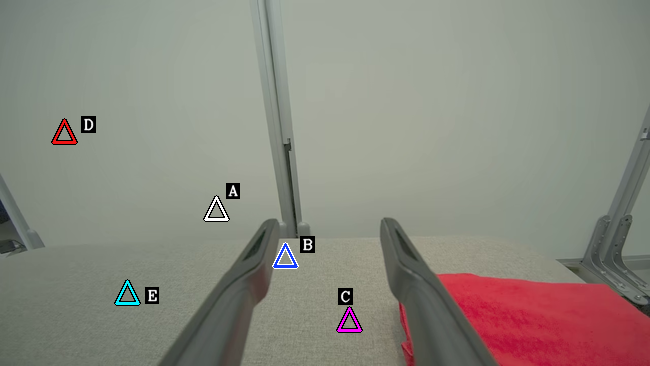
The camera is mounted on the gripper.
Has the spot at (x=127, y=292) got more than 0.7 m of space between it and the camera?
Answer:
no
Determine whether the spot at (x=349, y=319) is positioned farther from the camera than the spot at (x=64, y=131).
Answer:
no
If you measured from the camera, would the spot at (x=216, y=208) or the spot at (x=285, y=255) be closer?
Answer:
the spot at (x=285, y=255)
